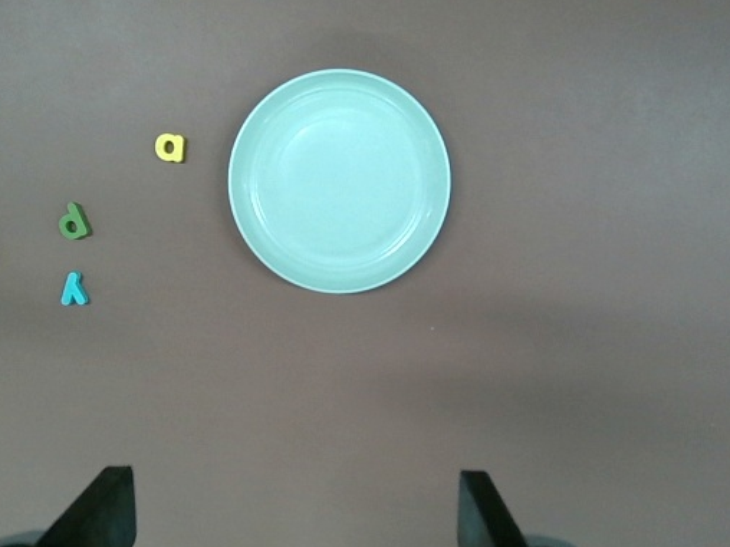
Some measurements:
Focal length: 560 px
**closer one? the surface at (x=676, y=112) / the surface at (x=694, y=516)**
the surface at (x=676, y=112)

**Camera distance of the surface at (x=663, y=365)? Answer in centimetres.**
57.6 cm

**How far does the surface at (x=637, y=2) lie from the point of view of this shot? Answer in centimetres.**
50.2 cm

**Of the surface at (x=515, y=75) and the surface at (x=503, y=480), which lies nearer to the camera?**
the surface at (x=515, y=75)

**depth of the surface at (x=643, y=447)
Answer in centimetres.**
59.4 cm

